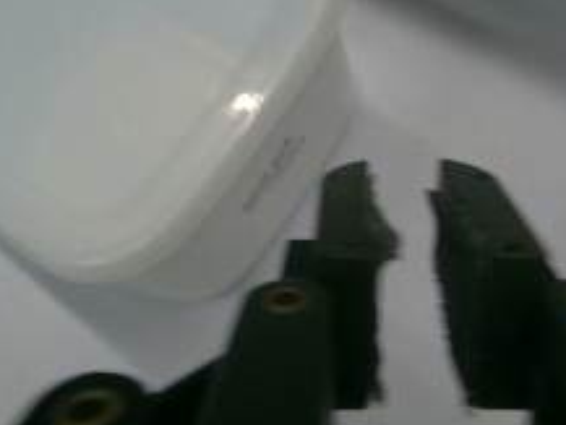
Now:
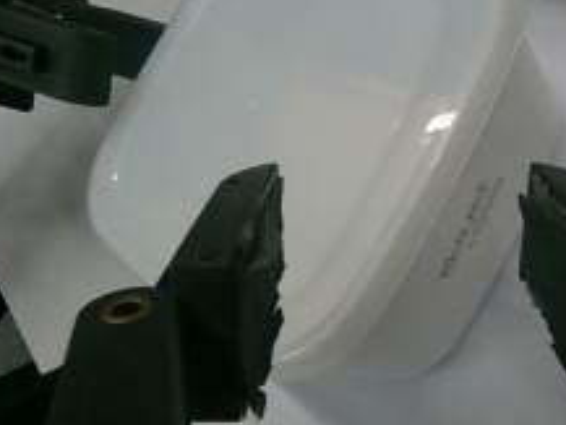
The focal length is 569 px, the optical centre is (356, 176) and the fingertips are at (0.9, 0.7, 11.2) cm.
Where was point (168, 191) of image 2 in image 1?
out of view
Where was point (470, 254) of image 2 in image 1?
[271, 194]
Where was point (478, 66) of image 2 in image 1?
[298, 45]
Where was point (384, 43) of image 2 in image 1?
[219, 10]
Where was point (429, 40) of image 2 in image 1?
[259, 16]
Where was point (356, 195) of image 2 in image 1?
[172, 136]
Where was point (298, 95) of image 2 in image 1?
[126, 38]
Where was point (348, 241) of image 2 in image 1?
[160, 174]
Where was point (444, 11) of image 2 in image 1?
out of view
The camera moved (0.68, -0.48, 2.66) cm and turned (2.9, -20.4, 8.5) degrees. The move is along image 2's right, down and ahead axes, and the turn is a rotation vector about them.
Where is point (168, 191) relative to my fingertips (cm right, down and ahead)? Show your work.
Match in image 1: out of view, so can't triangulate
Depth ~ 16.3 cm
Right of the camera = (x - centre x) * depth / focal length = (168 - 356) * 16.3 / 569 = -5.4 cm
Down from the camera = (y - centre y) * depth / focal length = (191 - 176) * 16.3 / 569 = 0.4 cm
From the fingertips = (right, down, depth) - fingertips = (-5.4, 0.4, 16.3) - (0.9, 0.7, 11.2) = (-6.3, -0.3, 5.1) cm
Between the fingers? no
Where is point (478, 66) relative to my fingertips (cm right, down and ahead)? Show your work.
Match in image 1: (298, 45)
Lens distortion: small
Without the rotation = (298, 45) rotated by (-2.9, 20.4, -8.5) degrees = (486, 67)
Parallax in x = 486 - 478 = 8 px, too small to triangulate
Depth ~ 11.7 cm
Right of the camera = (x - centre x) * depth / focal length = (478 - 356) * 11.7 / 569 = 2.5 cm
Down from the camera = (y - centre y) * depth / focal length = (66 - 176) * 11.7 / 569 = -2.3 cm
From the fingertips = (right, down, depth) - fingertips = (2.5, -2.3, 11.7) - (0.9, 0.7, 11.2) = (1.6, -3.0, 0.5) cm
Between the fingers? no
